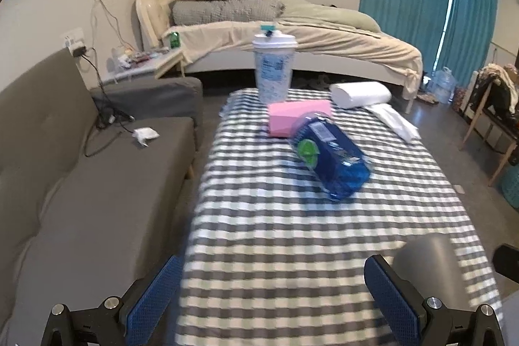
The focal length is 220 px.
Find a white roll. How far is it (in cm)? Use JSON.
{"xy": [349, 94], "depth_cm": 41.3}
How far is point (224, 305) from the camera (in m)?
0.181
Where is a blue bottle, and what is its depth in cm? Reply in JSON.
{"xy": [327, 151], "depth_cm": 24.2}
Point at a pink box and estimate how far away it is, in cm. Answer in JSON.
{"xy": [283, 114], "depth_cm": 31.9}
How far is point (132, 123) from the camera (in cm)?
77.4
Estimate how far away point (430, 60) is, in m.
2.457
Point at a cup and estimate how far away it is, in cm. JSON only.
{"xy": [275, 48], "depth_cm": 34.0}
